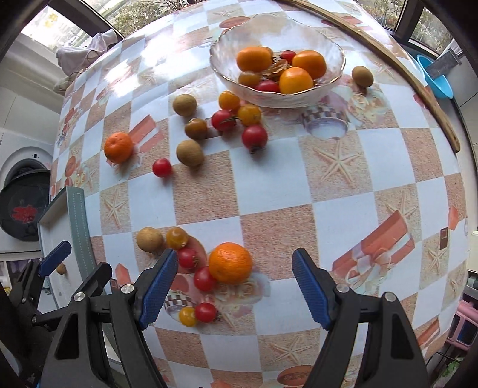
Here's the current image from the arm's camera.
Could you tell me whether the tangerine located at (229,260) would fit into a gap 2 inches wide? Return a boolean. true
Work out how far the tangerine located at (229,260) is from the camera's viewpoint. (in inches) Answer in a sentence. The distance from the camera to the tangerine located at (229,260) is 5.2 inches.
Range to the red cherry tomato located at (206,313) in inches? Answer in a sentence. Looking through the camera, the red cherry tomato located at (206,313) is about 5.9 inches away.
